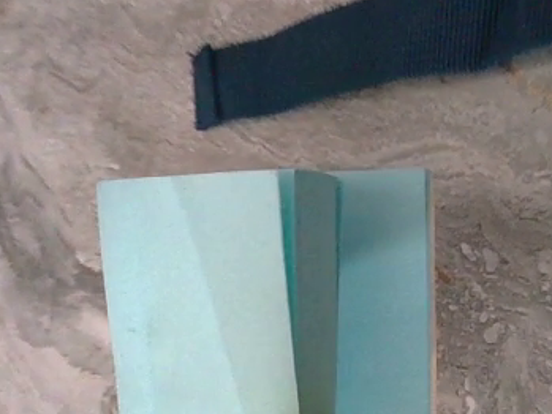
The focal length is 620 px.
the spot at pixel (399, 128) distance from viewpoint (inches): 6.2
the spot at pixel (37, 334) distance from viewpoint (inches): 12.0
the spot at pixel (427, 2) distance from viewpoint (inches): 5.8
